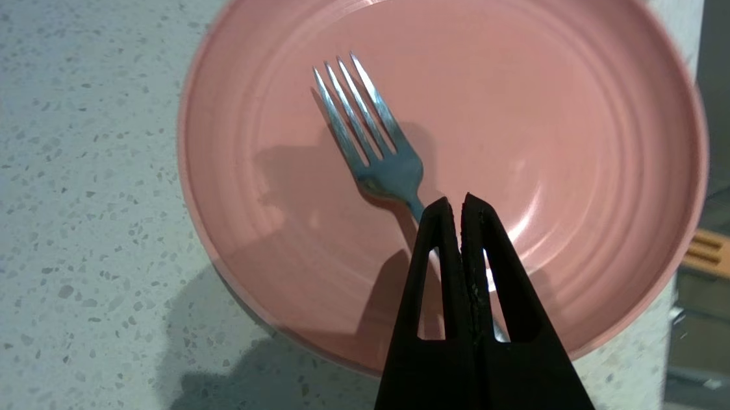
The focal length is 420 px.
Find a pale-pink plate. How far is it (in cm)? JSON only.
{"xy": [553, 122], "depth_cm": 18.5}
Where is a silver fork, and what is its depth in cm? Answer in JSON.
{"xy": [371, 135], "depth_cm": 18.0}
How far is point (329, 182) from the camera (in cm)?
17.5
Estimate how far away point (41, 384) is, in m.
0.156
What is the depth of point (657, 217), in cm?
16.5
